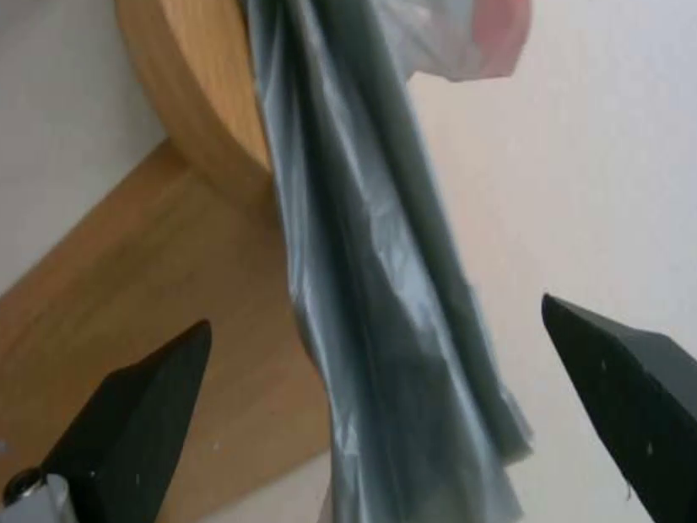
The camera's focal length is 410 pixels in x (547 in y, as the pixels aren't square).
1. Next: point (476, 199) or point (94, 464), which is closer to the camera? Use a full sentence.
Between point (476, 199) and point (94, 464), the one more in the foreground is point (94, 464).
2. Need to know if point (591, 263) is further from the camera than point (110, 482).
Yes.
3. Point (123, 197) or point (529, 290), farther from camera? Use a full sentence.
In terms of distance to the camera, between point (123, 197) and point (529, 290) the larger belongs to point (529, 290).
4. How far off is point (94, 460) from whoever took this picture? Use a full sentence.
By my estimate, point (94, 460) is 7.0 centimetres from the camera.
5. How much is the distance from point (476, 199) to point (94, 464)? Use a full sentence.
Measured point to point, point (476, 199) and point (94, 464) are 36.0 centimetres apart.
